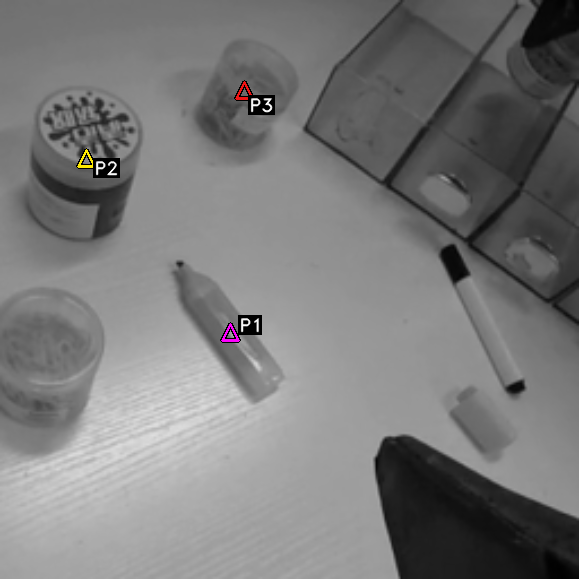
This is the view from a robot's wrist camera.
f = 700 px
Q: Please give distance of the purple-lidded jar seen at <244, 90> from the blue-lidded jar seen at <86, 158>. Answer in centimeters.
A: 15.0
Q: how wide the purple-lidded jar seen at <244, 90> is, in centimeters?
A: 5.6
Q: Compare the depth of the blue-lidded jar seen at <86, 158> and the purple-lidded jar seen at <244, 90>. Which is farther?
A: purple-lidded jar
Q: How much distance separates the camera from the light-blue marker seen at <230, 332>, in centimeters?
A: 44.0
